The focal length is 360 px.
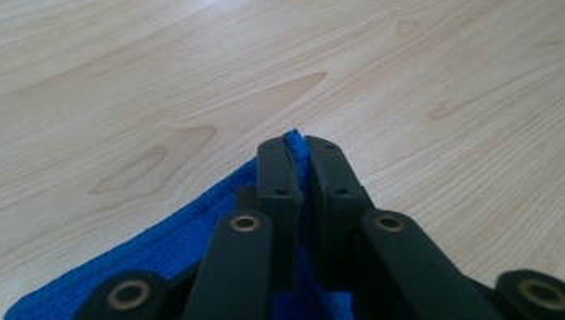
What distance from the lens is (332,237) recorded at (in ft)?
0.265

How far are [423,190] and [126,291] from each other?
0.156 m

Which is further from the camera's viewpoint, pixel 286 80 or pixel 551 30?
pixel 551 30

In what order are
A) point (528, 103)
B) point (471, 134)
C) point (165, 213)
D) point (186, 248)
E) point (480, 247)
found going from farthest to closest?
1. point (528, 103)
2. point (471, 134)
3. point (480, 247)
4. point (165, 213)
5. point (186, 248)

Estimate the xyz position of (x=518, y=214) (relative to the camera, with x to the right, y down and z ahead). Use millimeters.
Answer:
(119, 27, 187)

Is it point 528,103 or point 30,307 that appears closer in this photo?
point 30,307

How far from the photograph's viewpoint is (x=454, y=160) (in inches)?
7.57

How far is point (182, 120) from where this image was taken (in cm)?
16.8

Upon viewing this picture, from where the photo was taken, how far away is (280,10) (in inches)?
8.41

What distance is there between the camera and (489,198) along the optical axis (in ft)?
0.613

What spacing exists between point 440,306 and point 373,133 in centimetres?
14.3

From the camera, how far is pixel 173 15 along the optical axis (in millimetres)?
195

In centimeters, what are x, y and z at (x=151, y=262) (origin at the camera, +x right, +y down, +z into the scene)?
(-4.4, 3.4, 11.8)

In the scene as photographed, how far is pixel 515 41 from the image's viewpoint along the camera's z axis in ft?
0.811

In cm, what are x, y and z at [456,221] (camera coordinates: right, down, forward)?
(8.3, 2.9, 17.7)

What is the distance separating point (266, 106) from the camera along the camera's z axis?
7.15 inches

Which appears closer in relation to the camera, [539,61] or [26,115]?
[26,115]

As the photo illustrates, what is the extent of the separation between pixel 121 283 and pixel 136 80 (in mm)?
136

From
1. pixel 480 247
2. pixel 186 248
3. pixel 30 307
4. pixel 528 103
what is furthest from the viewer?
pixel 528 103

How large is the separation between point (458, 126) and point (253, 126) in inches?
4.55

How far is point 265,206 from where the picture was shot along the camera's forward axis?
0.081 metres

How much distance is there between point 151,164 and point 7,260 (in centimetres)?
6.4

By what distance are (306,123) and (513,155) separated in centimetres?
11.8
